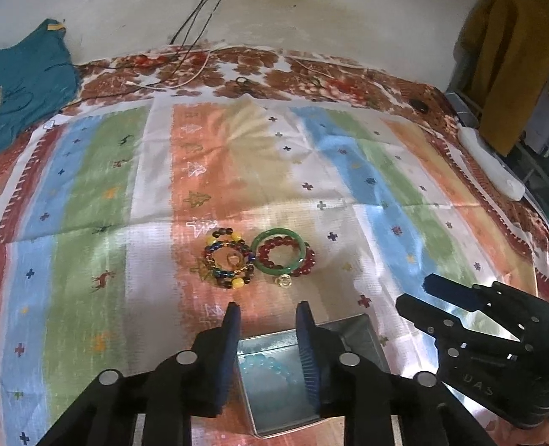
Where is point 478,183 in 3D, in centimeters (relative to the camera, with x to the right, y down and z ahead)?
(72.0, -15.8, 70.6)

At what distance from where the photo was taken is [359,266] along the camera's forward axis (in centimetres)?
35.6

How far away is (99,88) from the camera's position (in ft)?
1.909

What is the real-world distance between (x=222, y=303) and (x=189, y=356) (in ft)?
0.730

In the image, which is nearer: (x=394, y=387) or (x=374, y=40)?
(x=394, y=387)

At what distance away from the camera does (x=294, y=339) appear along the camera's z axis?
0.247m

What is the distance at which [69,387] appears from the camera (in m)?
0.169

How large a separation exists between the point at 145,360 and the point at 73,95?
0.792m

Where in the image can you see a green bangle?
[279, 249]

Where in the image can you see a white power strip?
(491, 167)

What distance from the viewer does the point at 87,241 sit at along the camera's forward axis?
11.35 inches

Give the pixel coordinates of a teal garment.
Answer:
(22, 82)

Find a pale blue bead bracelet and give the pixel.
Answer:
[267,366]

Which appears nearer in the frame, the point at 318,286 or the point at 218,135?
the point at 318,286

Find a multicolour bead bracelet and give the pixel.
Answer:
(229, 259)

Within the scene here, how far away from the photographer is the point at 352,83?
2.803ft

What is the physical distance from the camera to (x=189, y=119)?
1.732 feet

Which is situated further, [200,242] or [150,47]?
[150,47]

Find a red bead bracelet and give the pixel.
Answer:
(307,261)

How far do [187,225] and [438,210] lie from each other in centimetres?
52.8

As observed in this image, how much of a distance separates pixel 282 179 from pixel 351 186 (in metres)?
0.136

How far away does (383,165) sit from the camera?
0.577 metres

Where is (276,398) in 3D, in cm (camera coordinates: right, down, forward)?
(0.3, 17.8, 22.2)
